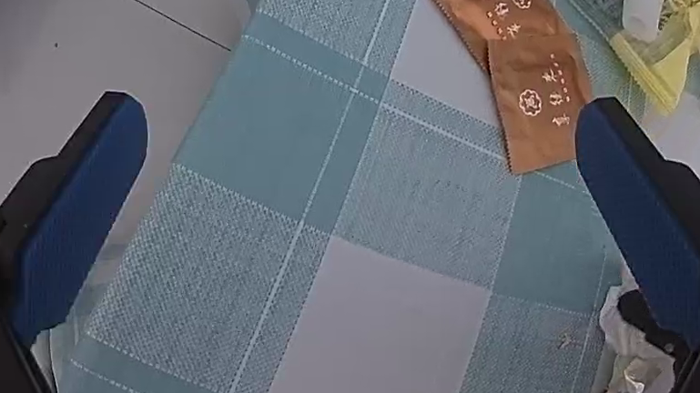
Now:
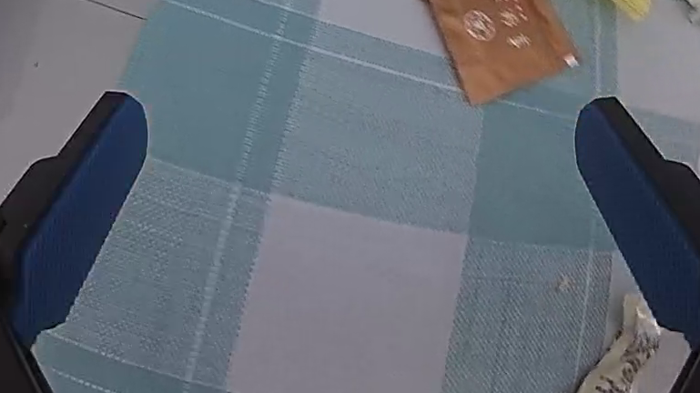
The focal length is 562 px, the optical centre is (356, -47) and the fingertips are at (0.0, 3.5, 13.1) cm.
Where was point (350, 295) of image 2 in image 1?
[385, 333]
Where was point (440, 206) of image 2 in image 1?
[472, 262]
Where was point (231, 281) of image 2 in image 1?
[284, 310]
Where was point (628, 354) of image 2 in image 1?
out of view
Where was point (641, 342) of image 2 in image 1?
out of view
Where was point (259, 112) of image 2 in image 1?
[329, 159]
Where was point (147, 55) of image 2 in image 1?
[229, 90]
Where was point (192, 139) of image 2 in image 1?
[263, 176]
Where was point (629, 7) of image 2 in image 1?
[658, 101]
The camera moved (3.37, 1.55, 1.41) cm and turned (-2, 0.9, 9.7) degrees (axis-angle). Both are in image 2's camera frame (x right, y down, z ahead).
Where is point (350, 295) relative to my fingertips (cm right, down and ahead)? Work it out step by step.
In image 1: (385, 333)
Lens distortion: too large to triangulate
Depth by eye ≈ 16.6 cm
Right of the camera ≈ -0.2 cm
Down from the camera ≈ 11.7 cm
From the fingertips = (right, down, depth) - fingertips = (-0.2, 11.7, 16.6) - (0.0, 3.5, 13.1) = (-0.2, 8.2, 3.5) cm
Between the fingers? no
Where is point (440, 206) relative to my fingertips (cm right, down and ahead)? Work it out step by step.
In image 1: (472, 262)
Lens distortion: too large to triangulate
Depth by eye ≈ 19.1 cm
Right of the camera ≈ 3.1 cm
Down from the camera ≈ 9.4 cm
From the fingertips = (right, down, depth) - fingertips = (3.1, 9.4, 19.1) - (0.0, 3.5, 13.1) = (3.1, 5.9, 6.0) cm
Between the fingers? no
